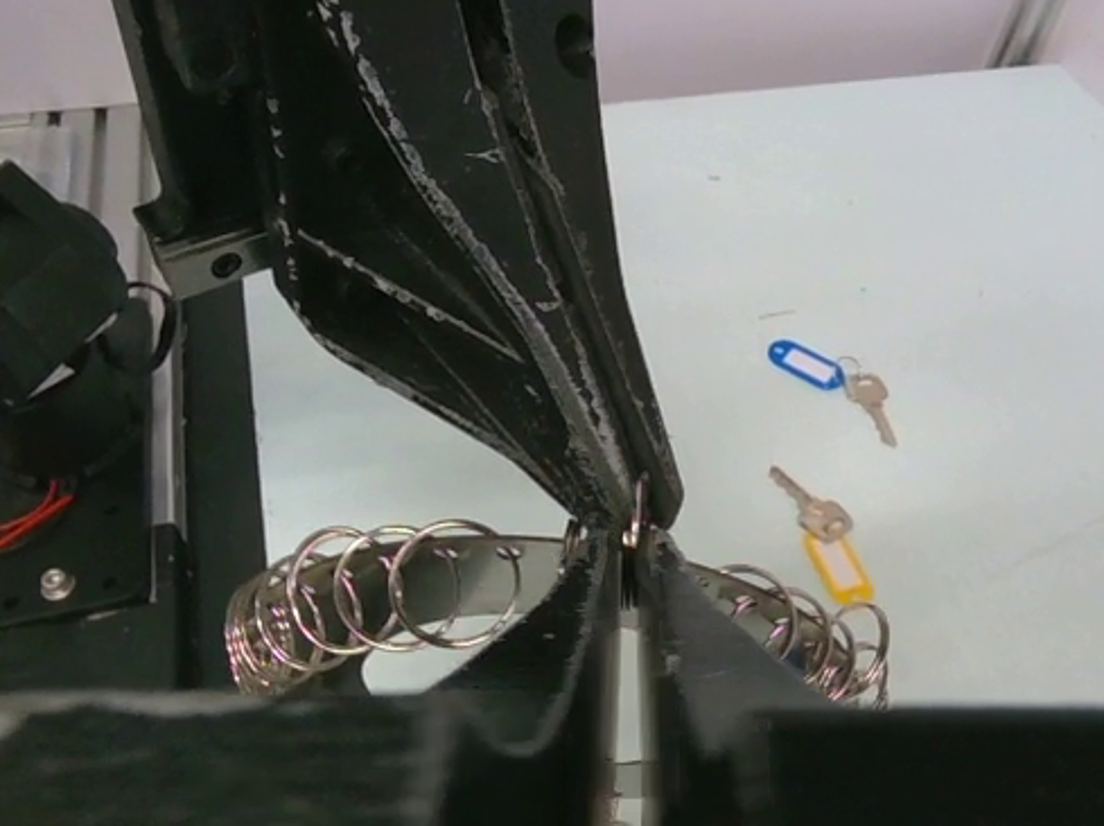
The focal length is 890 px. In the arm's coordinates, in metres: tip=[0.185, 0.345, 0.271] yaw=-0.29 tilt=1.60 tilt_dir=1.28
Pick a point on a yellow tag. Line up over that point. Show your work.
Yellow tag: pixel (836, 560)
Where the gripper would land: (624, 561)
Error right in the image ≈ 0.127 m
Error up in the image ≈ 0.166 m
Image right, in the arm's axes = (cos(yaw), sin(yaw)) = (cos(-0.29), sin(-0.29)) = (0.958, -0.286)
Image up, in the arm's axes = (-sin(yaw), cos(yaw)) = (0.286, 0.958)
Move = error right × image right + error up × image up = 0.127 × (0.958, -0.286) + 0.166 × (0.286, 0.958) = (0.169, 0.123) m
Goal = tip + move = (0.185, 0.345) + (0.169, 0.123) = (0.354, 0.468) m
Distance to move = √(0.169² + 0.123²) = 0.209 m
Already lined up (within 0.02 m)? 0.209 ≥ 0.02, so no
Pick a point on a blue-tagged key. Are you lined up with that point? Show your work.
Blue-tagged key: pixel (791, 357)
Where the gripper would land: (624, 561)
Error right in the image ≈ 0.117 m
Error up in the image ≈ 0.304 m
Image right, in the arm's axes = (cos(yaw), sin(yaw)) = (cos(-0.29), sin(-0.29)) = (0.958, -0.286)
Image up, in the arm's axes = (-sin(yaw), cos(yaw)) = (0.286, 0.958)
Move = error right × image right + error up × image up = 0.117 × (0.958, -0.286) + 0.304 × (0.286, 0.958) = (0.199, 0.258) m
Goal = tip + move = (0.185, 0.345) + (0.199, 0.258) = (0.384, 0.603) m
Distance to move = √(0.199² + 0.258²) = 0.326 m
Lined up (within 0.02 m)? 0.326 ≥ 0.02, so no
